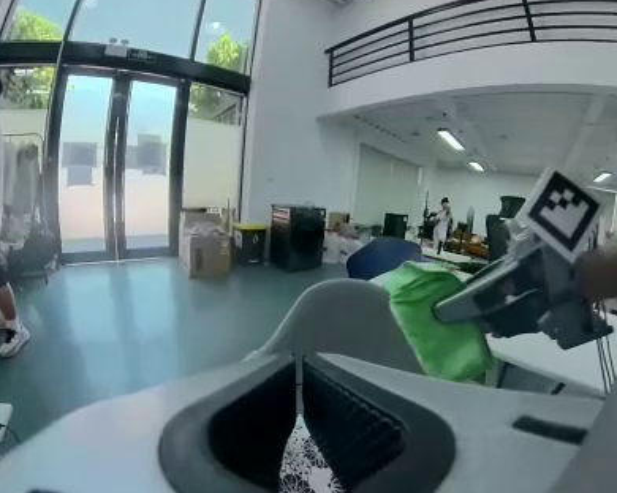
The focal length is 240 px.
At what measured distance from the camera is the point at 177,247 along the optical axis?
2.850m

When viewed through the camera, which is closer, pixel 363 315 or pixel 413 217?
pixel 363 315

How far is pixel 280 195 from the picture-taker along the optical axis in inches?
136.71

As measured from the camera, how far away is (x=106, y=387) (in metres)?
0.891

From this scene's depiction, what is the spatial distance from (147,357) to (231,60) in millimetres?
3622

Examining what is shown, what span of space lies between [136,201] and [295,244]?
6.578 ft

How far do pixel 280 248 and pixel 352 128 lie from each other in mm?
2727

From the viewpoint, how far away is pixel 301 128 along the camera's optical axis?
11.230ft

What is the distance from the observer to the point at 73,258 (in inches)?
79.33

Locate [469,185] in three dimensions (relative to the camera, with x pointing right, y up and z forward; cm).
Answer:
(439.5, 162.8, 577.9)

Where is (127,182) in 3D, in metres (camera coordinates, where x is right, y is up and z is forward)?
(-2.110, 0.746, 2.297)

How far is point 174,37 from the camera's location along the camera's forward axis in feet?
6.961

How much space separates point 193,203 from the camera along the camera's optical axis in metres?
2.859

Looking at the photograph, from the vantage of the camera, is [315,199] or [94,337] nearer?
[94,337]

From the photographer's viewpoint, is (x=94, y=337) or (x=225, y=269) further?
(x=225, y=269)

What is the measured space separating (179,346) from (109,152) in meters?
2.350

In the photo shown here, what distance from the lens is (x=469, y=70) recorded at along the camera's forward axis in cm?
187.0

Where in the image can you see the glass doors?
(116, 165)
